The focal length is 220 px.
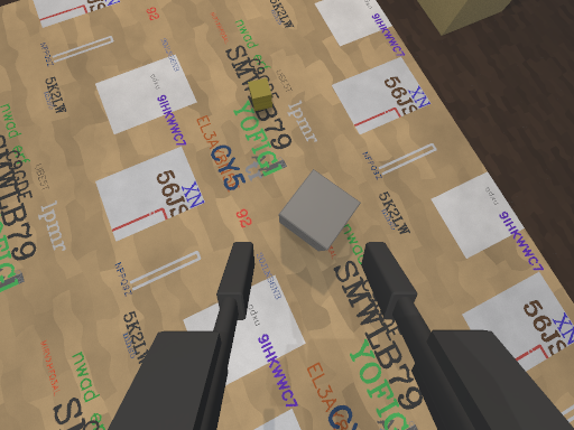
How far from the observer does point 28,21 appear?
0.266 metres

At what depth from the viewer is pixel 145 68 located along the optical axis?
25.8cm

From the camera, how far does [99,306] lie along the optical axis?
8.35 inches

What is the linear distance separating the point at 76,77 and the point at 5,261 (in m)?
0.207

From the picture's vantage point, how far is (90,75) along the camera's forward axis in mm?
255

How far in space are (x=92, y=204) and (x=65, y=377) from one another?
159mm

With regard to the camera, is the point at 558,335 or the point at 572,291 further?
the point at 572,291

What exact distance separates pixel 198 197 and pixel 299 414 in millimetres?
224

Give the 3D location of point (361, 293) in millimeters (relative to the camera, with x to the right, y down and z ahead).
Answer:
(73, 77, 220)

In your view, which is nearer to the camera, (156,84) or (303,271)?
(303,271)

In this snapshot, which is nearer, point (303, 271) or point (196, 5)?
point (303, 271)

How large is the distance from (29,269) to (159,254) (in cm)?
12.3

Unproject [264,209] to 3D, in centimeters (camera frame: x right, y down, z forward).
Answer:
(-2.4, -0.5, 23.2)

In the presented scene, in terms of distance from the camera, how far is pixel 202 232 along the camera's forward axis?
0.743 ft

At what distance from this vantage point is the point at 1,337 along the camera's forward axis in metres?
0.205

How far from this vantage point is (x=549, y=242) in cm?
106.2

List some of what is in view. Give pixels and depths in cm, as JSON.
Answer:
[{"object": "block", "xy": [318, 211], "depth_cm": 18.3}]

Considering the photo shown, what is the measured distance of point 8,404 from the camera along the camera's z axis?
0.196 meters
